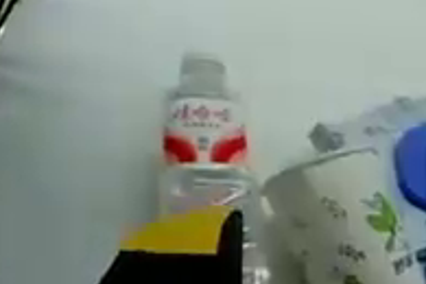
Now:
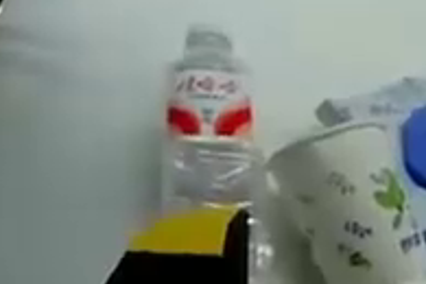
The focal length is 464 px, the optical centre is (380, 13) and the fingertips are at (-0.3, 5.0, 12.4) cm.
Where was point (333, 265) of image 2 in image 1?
out of view
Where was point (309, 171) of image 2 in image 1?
[302, 197]
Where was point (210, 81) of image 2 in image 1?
[205, 110]
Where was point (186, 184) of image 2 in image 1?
[183, 209]
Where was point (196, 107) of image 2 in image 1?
[192, 136]
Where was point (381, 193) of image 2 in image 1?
[373, 217]
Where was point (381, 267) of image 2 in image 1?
out of view
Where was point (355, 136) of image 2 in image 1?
[347, 162]
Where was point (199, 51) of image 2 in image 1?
[194, 78]
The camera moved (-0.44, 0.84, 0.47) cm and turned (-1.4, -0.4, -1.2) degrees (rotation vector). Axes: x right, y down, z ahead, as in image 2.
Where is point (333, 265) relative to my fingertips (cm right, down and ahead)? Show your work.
Same point in image 1: out of view, so can't triangulate
Depth ≈ 19.2 cm
Right of the camera ≈ -2.2 cm
Down from the camera ≈ 11.7 cm
Offset = (right, down, depth) − fingertips = (-2.2, 11.7, 19.2) − (-0.3, 5.0, 12.4) = (-1.9, 6.7, 6.8) cm
Between the fingers? no
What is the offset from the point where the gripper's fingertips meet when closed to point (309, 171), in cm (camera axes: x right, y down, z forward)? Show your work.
Same point in image 1: (302, 197)
Lens distortion: too large to triangulate
Depth ≈ 20.5 cm
Right of the camera ≈ -3.3 cm
Down from the camera ≈ 7.3 cm
Offset = (right, down, depth) − fingertips = (-3.3, 7.3, 20.5) − (-0.3, 5.0, 12.4) = (-3.0, 2.3, 8.1) cm
Between the fingers? no
